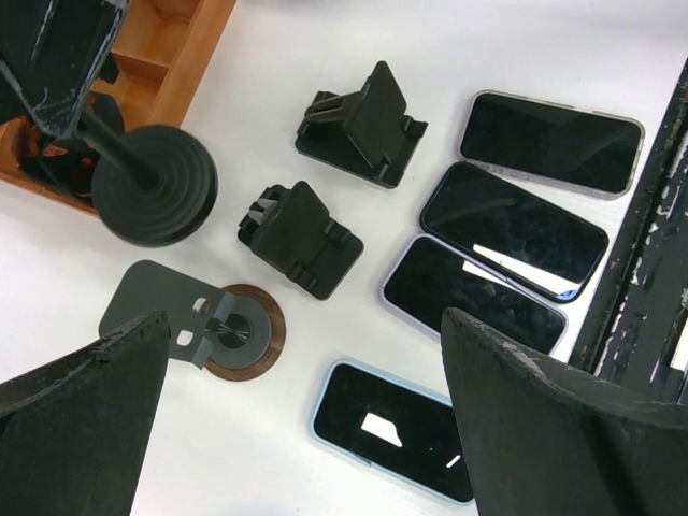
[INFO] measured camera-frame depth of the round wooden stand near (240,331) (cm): 43.6
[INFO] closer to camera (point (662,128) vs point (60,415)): point (60,415)
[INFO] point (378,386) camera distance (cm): 41.1
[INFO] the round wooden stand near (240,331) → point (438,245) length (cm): 20.1
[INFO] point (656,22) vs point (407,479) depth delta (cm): 5.9
